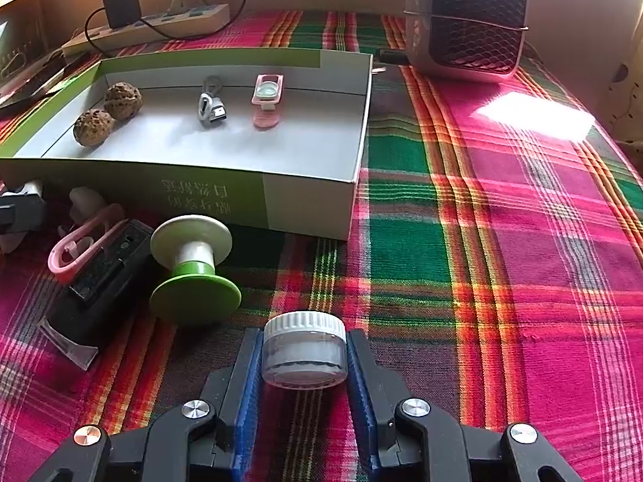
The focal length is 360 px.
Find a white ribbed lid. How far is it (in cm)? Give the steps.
Location: (294, 320)
Endpoints: (264, 326), (343, 325)
Apparent span = √((343 - 264)² + (326 - 325)²) = 79 px
Physical span ≈ 2.5 cm
Distance from the camera = focal length · physical span / apparent span = 360 · 2.5 / 79 = 11.4 cm
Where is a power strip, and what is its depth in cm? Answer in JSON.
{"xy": [197, 22], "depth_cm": 37.5}
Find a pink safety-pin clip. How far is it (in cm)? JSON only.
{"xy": [76, 246], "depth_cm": 14.7}
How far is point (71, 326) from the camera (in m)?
0.117
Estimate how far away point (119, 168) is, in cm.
15.5
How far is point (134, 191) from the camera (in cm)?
16.6
